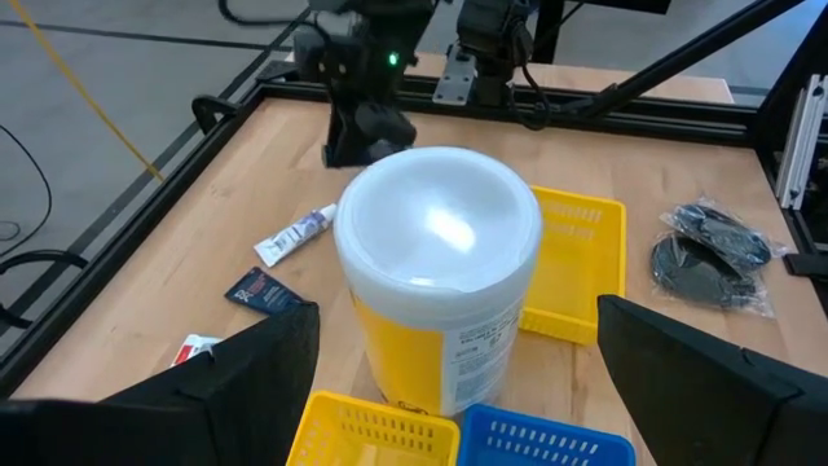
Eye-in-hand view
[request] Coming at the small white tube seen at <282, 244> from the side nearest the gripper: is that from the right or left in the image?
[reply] Right
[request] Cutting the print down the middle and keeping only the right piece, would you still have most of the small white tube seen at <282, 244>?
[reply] No
